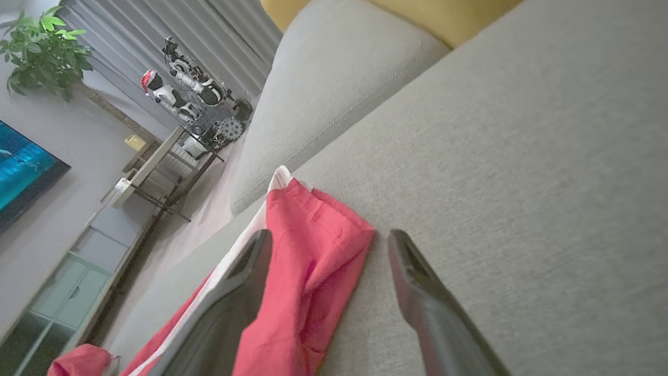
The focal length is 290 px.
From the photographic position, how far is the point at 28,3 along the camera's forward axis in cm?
294.8

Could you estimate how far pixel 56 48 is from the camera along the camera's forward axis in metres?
2.60

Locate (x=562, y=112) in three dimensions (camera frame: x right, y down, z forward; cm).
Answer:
(14.1, -4.6, 18.6)

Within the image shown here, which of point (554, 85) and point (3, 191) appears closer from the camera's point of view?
point (554, 85)

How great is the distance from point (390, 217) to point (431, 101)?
0.14 metres

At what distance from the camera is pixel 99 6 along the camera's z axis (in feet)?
10.07

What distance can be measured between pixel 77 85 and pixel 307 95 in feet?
11.33

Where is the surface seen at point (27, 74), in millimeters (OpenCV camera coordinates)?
(-2741, -1029, 2541)

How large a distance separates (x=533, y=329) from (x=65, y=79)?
3900mm

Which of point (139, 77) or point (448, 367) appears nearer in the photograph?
point (448, 367)

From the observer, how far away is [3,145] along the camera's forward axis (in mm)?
2123

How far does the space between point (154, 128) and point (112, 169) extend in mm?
893

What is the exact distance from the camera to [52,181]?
2279mm

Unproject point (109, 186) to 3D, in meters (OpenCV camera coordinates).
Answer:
(-2.099, -0.017, 2.681)

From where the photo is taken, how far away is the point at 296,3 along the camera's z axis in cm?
244.1

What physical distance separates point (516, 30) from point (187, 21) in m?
3.74

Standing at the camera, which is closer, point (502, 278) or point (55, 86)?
point (502, 278)

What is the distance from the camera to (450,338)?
0.216 feet

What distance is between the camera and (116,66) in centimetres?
339.5

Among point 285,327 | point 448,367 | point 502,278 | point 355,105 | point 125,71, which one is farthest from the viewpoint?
point 125,71

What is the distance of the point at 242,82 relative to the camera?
356.3 centimetres

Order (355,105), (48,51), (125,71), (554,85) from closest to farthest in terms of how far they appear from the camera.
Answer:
1. (554,85)
2. (355,105)
3. (48,51)
4. (125,71)

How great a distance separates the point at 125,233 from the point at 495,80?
8.861ft
